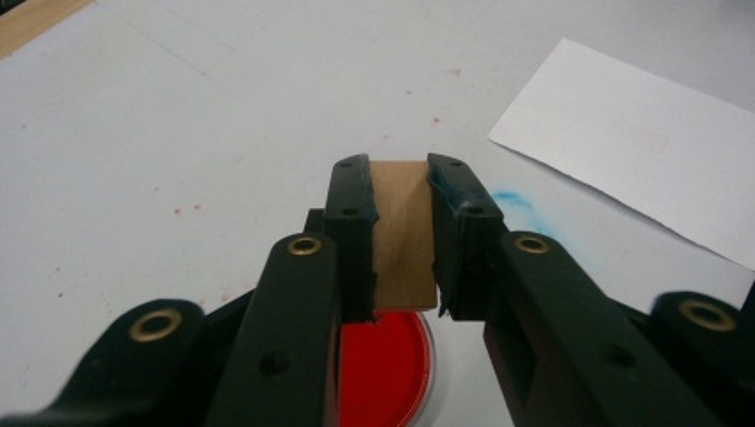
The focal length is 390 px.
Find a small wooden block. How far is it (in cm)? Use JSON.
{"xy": [401, 230], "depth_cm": 10.5}
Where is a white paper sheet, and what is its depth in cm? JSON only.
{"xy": [636, 134], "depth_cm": 22.7}
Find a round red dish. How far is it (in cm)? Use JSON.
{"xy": [387, 347], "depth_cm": 17.3}
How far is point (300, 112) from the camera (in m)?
0.256
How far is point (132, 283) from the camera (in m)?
0.211
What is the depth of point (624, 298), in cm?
18.8
